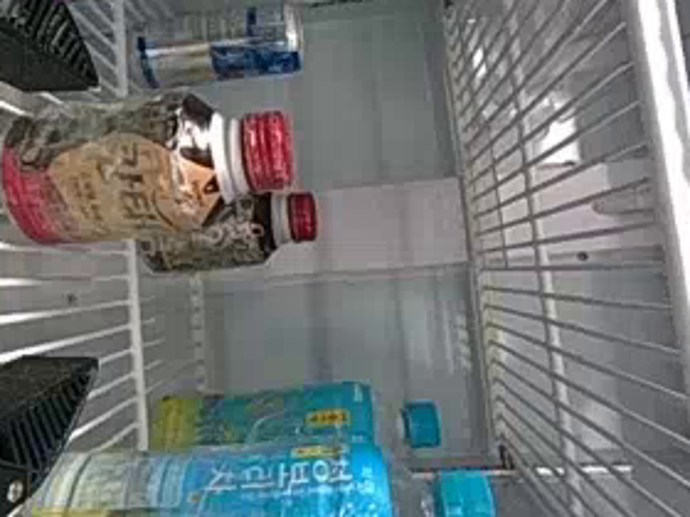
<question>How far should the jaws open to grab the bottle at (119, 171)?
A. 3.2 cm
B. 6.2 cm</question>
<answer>B</answer>
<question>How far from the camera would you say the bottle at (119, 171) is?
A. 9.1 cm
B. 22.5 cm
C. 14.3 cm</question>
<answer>B</answer>
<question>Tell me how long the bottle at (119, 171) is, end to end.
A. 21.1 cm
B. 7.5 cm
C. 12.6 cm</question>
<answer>C</answer>
